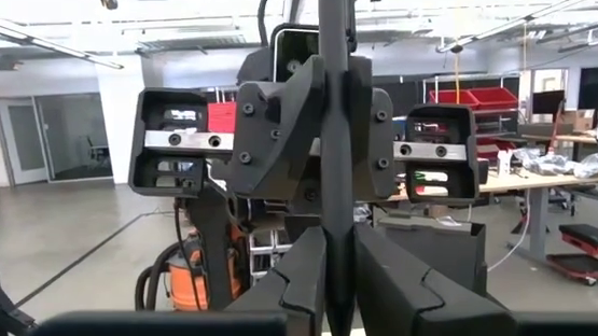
the polished concrete floor at column 66, row 242 z-depth: 387 cm.
distance from the polished concrete floor at column 66, row 242 to the spot at pixel column 512, row 105: 564 cm.
camera distance the spot at pixel column 395, row 73 minus the spot at pixel column 545, row 240: 220 cm.
the spot at pixel column 548, row 176/the spot at pixel column 512, row 105 farther from lens: The spot at pixel column 512, row 105.
